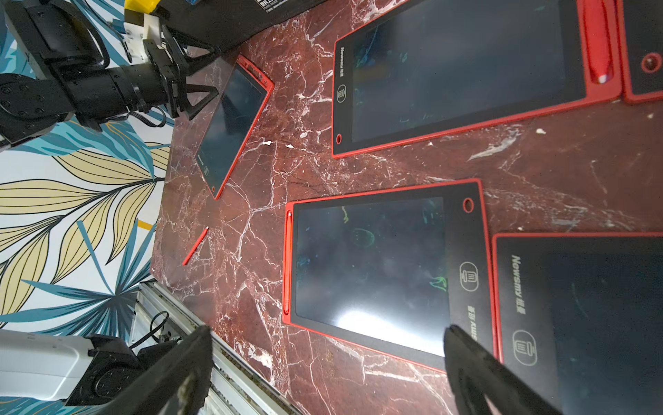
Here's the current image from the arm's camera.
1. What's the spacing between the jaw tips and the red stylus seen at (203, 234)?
42.6 centimeters
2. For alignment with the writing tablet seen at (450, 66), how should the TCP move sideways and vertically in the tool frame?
right: 11.0 centimeters / up: 9.8 centimeters
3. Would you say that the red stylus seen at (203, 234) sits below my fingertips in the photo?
no
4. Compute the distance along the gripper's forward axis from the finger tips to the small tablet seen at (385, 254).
12.0 centimeters
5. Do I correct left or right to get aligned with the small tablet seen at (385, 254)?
right
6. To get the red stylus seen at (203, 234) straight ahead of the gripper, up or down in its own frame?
down
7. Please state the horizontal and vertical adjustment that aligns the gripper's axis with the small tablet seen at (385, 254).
right: 5.6 centimeters / down: 5.3 centimeters
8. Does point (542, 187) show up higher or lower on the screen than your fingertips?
higher
